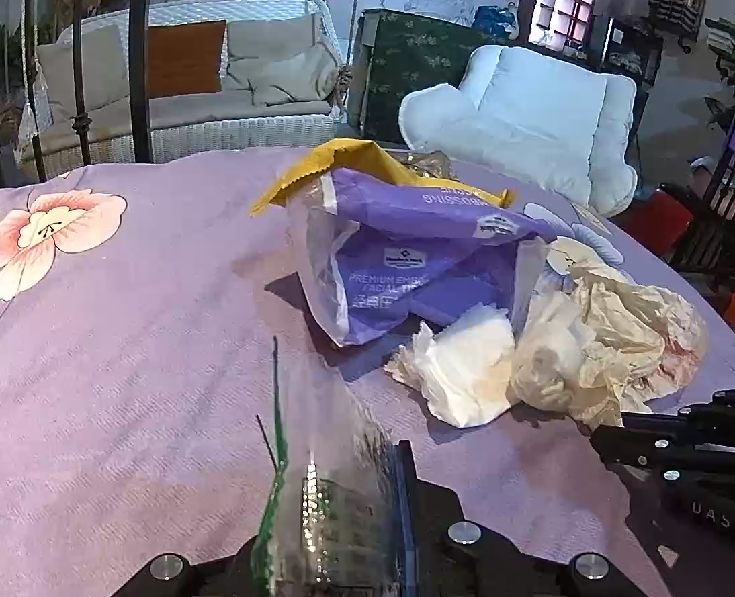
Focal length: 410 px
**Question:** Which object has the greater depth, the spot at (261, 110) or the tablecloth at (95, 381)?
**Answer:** The spot at (261, 110), by depth.

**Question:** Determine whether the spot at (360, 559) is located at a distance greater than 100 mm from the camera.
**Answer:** no

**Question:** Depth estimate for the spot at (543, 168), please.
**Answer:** Maybe 109.7 cm.

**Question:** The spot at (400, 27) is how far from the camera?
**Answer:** About 176.4 cm from the camera.

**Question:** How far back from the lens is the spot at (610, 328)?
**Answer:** Approximately 23.2 cm.

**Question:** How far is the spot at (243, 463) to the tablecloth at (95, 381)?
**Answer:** Around 9.2 cm, point to point.

